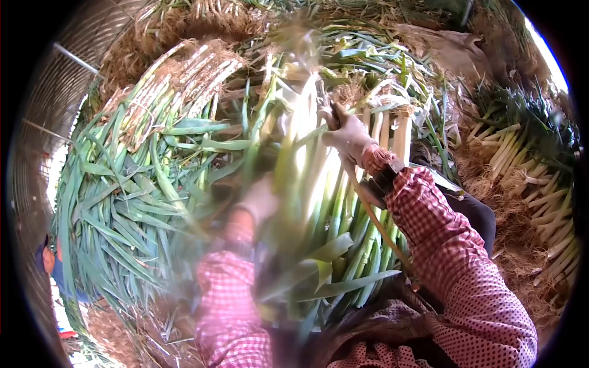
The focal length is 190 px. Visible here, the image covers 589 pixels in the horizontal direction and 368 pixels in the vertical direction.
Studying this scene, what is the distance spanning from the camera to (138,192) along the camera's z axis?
352 mm

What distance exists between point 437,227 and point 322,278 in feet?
0.719

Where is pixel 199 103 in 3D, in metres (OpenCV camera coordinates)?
(-0.327, -0.296, 0.493)

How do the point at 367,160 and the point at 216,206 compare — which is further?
the point at 216,206

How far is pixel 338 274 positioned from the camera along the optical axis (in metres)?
0.396

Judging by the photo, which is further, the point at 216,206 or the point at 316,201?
the point at 216,206

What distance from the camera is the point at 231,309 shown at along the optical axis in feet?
0.748

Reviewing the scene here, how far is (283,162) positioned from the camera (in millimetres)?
419

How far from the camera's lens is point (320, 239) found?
1.370 feet

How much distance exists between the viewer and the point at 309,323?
36.7 cm

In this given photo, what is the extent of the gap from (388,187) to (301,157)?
0.760 ft

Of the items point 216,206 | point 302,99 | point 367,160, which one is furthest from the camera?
point 216,206

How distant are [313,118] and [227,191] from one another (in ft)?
1.105

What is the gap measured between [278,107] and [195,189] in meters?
0.369

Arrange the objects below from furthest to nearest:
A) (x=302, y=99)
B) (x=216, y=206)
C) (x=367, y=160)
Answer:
(x=216, y=206)
(x=302, y=99)
(x=367, y=160)

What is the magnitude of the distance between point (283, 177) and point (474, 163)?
775mm

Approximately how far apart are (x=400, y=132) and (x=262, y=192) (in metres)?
0.354

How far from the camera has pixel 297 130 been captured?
457 mm

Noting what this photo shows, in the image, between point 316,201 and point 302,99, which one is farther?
point 302,99

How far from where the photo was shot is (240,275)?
0.868 ft

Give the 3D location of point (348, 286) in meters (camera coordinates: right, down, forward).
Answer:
(0.095, 0.183, 0.340)

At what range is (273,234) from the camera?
1.248 ft

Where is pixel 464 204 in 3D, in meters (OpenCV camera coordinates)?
(0.410, 0.021, 0.340)
